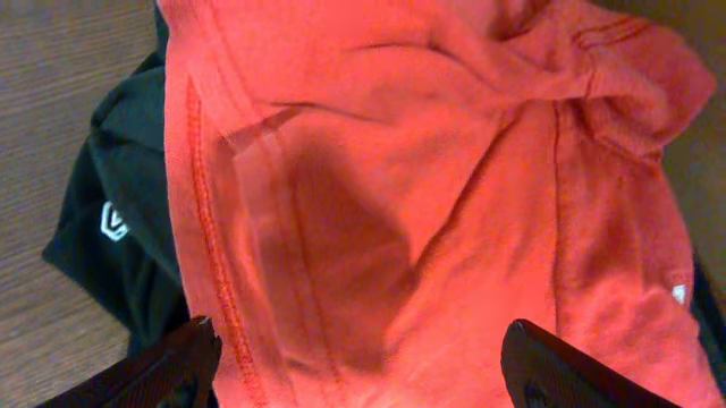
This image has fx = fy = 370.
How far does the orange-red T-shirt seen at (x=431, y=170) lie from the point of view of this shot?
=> 14.1 centimeters.
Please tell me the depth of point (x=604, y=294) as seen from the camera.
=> 14.9 centimeters.
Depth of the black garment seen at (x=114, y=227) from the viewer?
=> 13.3 centimeters.
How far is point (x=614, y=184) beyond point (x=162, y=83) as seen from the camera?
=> 3.3 centimeters.
